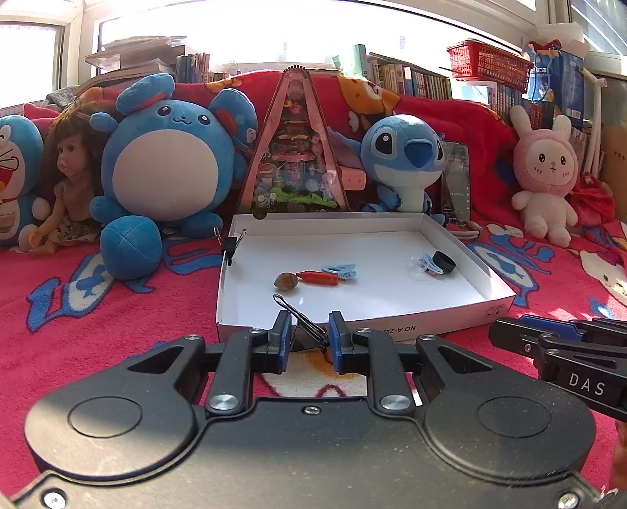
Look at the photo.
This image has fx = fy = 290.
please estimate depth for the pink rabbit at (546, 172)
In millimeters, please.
Maybe 449 mm.
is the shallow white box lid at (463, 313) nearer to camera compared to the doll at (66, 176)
Yep.
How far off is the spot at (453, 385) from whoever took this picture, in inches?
About 2.4 in from the camera.
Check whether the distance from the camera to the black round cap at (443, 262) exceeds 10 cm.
Yep.
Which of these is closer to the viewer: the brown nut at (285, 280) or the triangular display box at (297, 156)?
That's the brown nut.
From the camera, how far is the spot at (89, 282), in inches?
That's 10.8 in.
